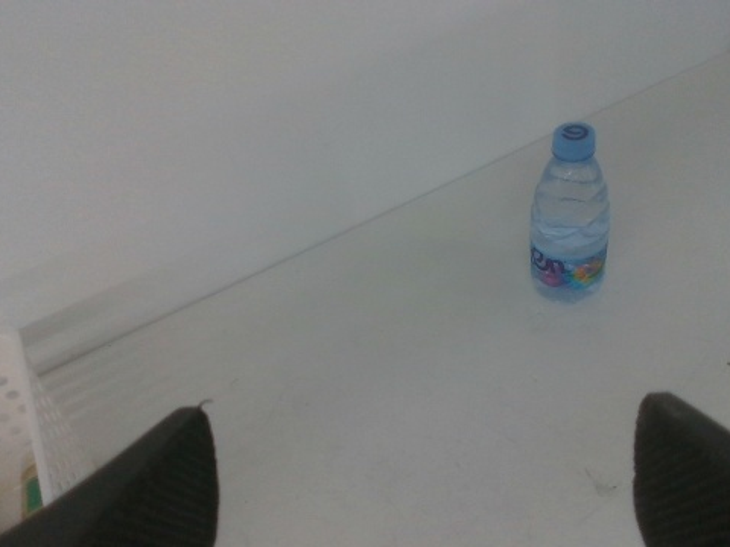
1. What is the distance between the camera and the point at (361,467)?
Roughly 20.7 in
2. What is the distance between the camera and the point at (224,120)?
Roughly 23.2 in
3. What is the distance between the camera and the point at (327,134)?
Roughly 25.3 in
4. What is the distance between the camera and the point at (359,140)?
Roughly 26.1 in
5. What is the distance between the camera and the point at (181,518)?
Roughly 4.0 in
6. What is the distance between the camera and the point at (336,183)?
Roughly 26.8 in
